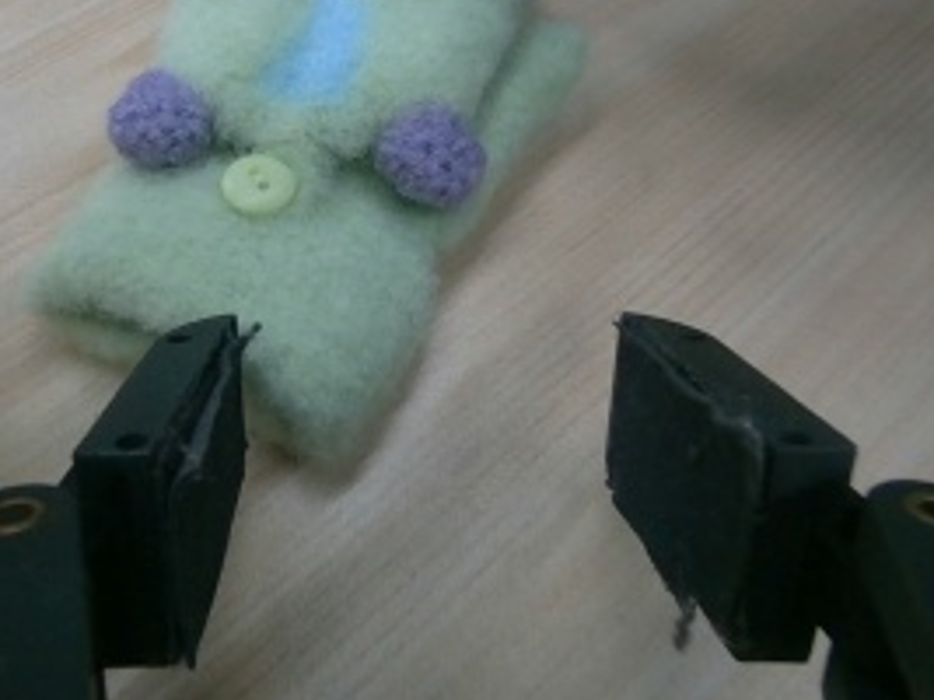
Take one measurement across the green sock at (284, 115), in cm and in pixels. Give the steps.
Actual size ≈ 6.0 cm
Endpoints: (159, 52), (482, 214)
Apparent size = √((482 - 159)² + (214 - 52)²) = 361 px
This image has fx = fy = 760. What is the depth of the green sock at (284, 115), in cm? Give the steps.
Depth = focal length × actual size / apparent size = 760 × 6.0 / 361 = 12.6 cm
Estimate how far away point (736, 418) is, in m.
0.070
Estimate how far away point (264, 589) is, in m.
0.105
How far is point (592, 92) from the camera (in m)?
0.148
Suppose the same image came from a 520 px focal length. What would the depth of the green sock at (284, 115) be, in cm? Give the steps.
Depth = focal length × actual size / apparent size = 520 × 6.0 / 361 = 8.6 cm
